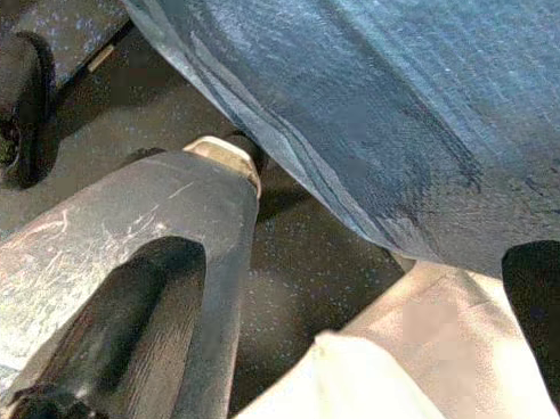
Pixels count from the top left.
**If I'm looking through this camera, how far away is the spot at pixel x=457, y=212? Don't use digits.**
Six inches

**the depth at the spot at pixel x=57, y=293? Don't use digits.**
Four inches

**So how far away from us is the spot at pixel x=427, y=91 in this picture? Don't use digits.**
Four inches

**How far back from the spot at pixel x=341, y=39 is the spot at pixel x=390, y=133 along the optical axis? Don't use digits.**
One inch

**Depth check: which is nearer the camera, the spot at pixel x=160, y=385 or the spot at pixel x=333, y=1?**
The spot at pixel x=160, y=385

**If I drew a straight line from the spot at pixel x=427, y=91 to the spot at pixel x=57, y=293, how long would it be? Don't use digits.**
Four inches

